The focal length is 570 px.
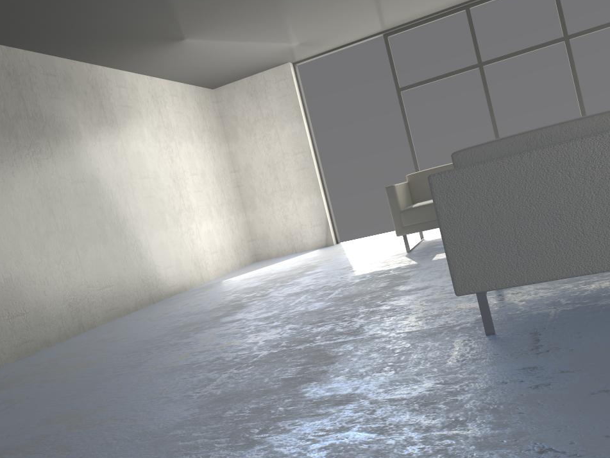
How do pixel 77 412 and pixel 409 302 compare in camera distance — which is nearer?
pixel 77 412

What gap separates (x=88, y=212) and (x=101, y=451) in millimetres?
3806

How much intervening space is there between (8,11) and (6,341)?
2.42 metres

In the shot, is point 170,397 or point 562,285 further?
point 562,285

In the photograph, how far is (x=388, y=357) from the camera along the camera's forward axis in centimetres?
202

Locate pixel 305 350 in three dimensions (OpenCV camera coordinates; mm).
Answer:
(0, 514, 2411)

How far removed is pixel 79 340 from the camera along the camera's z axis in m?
4.47

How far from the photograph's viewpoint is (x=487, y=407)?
1408mm

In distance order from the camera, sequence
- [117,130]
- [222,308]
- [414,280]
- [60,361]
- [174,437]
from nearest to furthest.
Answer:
[174,437], [414,280], [60,361], [222,308], [117,130]

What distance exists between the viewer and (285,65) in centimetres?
756

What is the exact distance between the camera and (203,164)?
7.31 metres

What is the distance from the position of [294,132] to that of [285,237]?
144 cm

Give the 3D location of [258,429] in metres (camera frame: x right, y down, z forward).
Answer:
(-0.14, 0.58, 1.64)

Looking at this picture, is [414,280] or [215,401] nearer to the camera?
[215,401]

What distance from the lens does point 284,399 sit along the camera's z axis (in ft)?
6.06

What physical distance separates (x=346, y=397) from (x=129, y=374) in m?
1.46

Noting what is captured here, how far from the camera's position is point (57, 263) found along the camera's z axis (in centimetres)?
477

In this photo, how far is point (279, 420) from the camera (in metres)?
1.67

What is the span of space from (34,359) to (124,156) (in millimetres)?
2491

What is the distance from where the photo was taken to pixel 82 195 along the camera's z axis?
5.21 meters

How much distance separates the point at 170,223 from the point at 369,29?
334 centimetres

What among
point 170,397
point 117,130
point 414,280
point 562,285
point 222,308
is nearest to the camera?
point 170,397

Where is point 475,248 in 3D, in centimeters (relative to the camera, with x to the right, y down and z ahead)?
(59, 7, 195)
